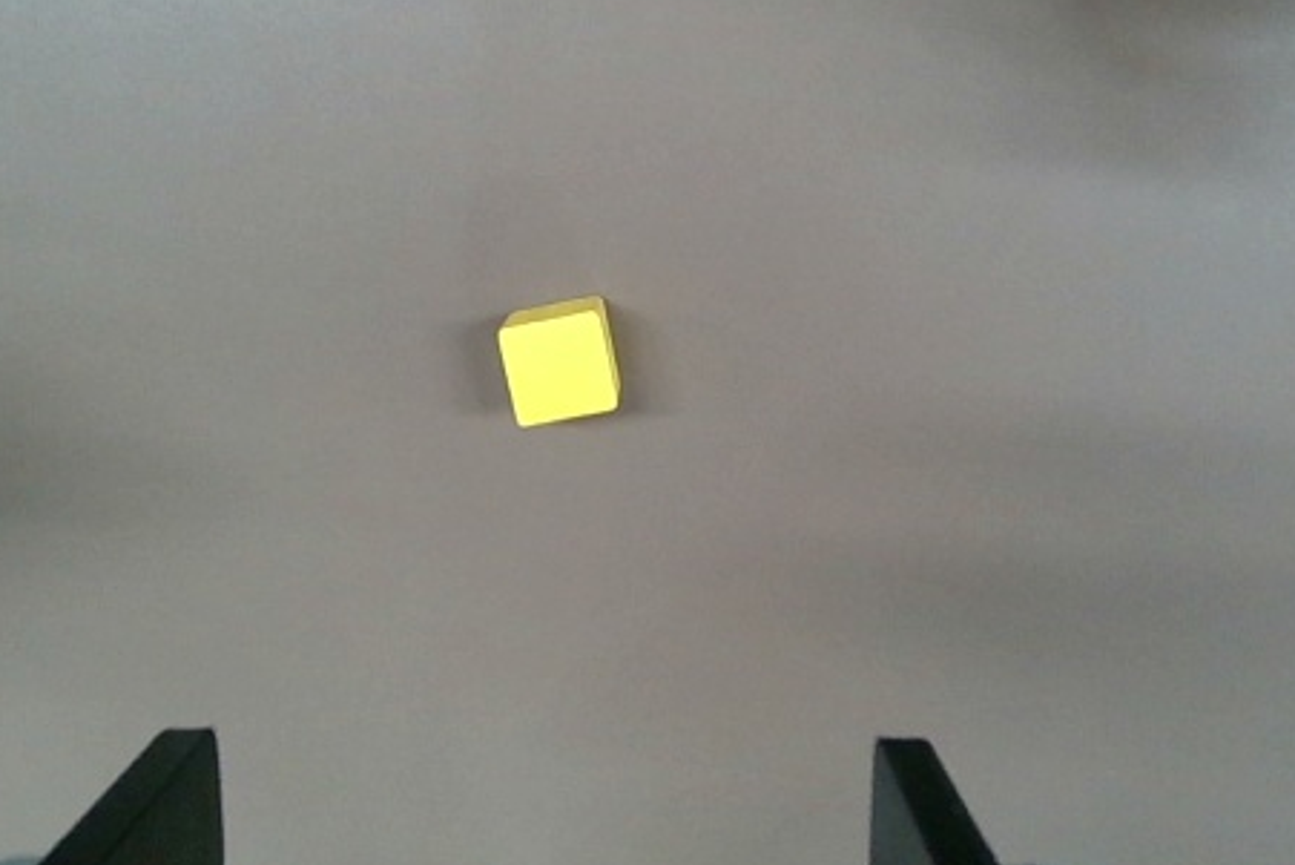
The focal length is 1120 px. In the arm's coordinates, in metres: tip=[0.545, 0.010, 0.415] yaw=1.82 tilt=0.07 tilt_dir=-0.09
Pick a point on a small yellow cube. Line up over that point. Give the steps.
Small yellow cube: pixel (555, 349)
Where the gripper would land: (620, 328)
Error right in the picture ~ -0.029 m
Error up in the picture ~ -0.002 m
Picture right, in the arm's axes = (cos(yaw), sin(yaw)) = (cos(1.82), sin(1.82)) = (-0.247, 0.969)
Picture up, in the arm's axes = (-sin(yaw), cos(yaw)) = (-0.969, -0.247)
Move = error right * picture right + error up * picture up = -0.029 * (-0.247, 0.969) + (-0.002) * (-0.969, -0.247) = (0.009, -0.028) m
Goal = tip + move = (0.545, 0.010) + (0.009, -0.028) = (0.554, -0.018) m
Distance to move = sqrt(0.009**2 + (-0.028)**2) = 0.029 m
Already lined up (within 0.02 m)? 0.029 >= 0.02, so no
